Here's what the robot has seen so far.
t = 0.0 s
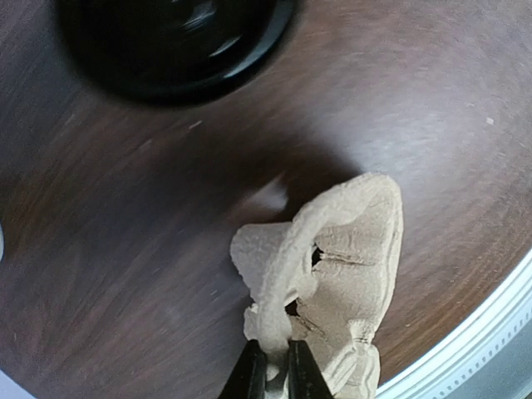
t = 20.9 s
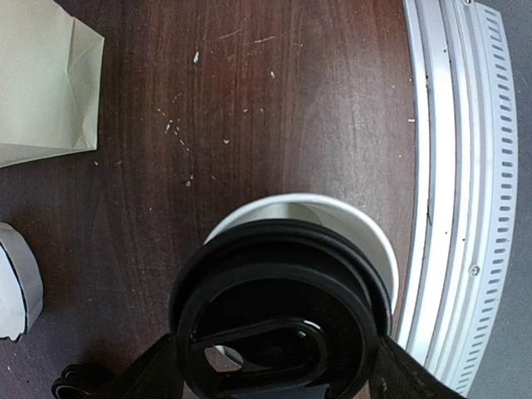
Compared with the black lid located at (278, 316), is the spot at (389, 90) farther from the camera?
yes

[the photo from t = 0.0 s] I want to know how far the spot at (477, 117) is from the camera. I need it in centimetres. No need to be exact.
The depth is 15 cm.

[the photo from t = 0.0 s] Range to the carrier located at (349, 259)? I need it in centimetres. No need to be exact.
About 14 cm.

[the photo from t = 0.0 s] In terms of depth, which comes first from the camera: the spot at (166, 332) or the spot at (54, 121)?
I'd say the spot at (54, 121).

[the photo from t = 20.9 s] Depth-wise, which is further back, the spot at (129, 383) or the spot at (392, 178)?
The spot at (392, 178), I'd say.

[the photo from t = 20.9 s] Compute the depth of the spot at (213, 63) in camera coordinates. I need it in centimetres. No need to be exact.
20 cm or so.

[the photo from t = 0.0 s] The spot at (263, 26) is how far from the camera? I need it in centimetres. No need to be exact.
Its depth is about 9 cm.

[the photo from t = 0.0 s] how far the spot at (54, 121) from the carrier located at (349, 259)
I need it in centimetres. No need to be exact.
Close to 18 cm.

